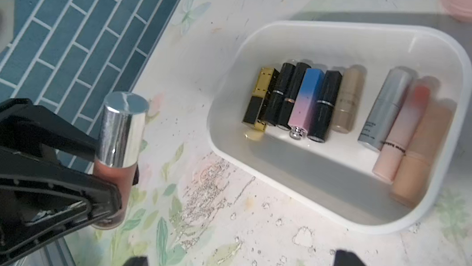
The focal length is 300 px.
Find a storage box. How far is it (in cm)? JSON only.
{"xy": [348, 27], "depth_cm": 30.2}
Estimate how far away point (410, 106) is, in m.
0.28
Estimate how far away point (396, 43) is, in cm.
28.7
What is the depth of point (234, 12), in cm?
54.9
